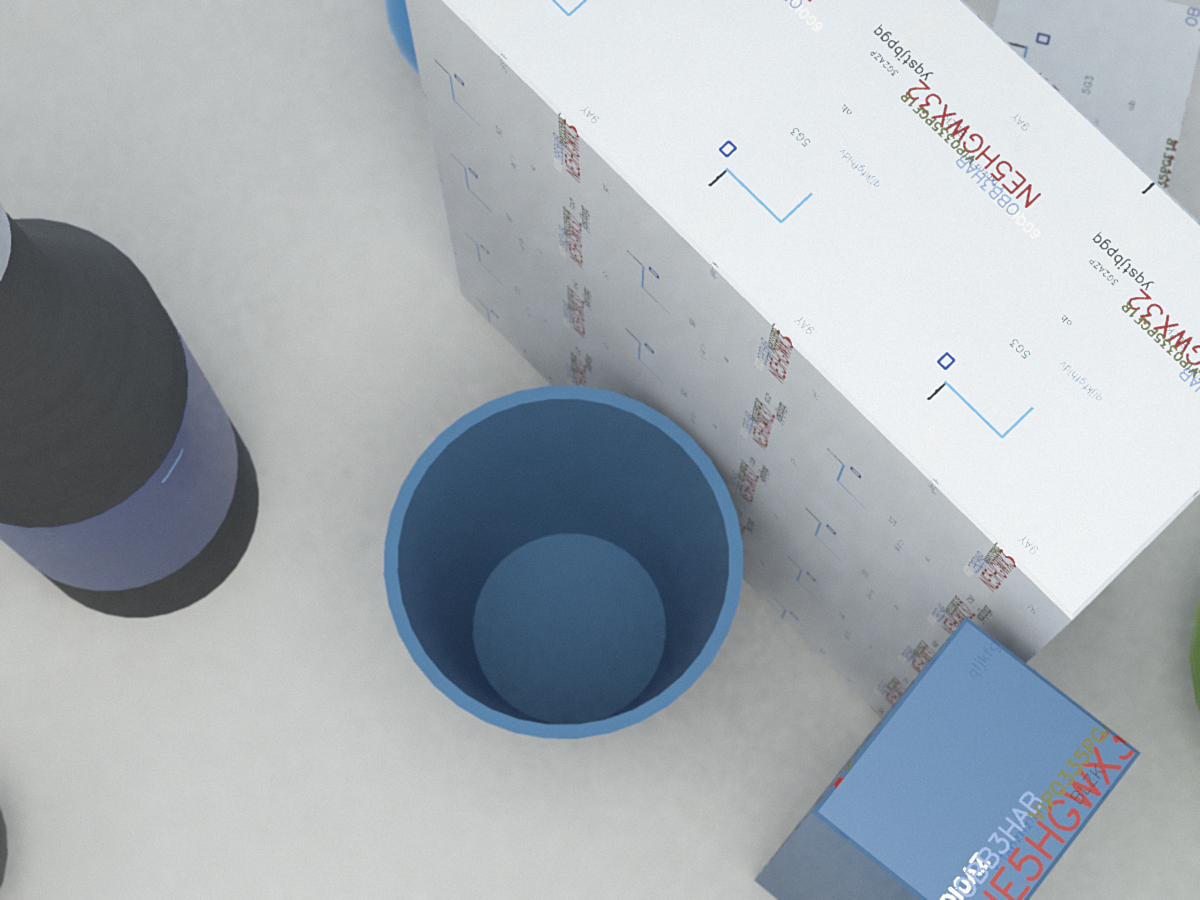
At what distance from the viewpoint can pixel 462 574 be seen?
2.043 feet

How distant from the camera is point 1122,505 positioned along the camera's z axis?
1.435ft

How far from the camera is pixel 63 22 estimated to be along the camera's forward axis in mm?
686

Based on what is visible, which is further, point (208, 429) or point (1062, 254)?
point (208, 429)

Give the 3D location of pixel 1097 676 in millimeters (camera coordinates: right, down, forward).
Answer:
(124, 57, 645)

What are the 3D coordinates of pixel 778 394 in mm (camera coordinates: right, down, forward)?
(33, -10, 479)

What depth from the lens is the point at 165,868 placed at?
2.083 feet

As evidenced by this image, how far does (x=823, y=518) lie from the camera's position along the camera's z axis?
52.6 centimetres

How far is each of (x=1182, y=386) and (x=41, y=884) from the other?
32.7 cm

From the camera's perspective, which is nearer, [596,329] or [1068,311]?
[1068,311]

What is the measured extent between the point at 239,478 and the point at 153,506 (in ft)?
0.217

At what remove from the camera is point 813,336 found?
0.444 meters

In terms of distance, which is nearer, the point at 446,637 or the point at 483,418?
the point at 483,418

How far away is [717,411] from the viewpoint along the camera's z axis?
0.530 m

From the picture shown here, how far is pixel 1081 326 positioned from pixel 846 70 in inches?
2.41

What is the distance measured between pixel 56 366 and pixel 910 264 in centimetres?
16.2

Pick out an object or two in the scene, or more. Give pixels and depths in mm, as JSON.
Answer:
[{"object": "cup", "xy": [563, 562], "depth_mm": 648}]

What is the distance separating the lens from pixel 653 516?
611 mm
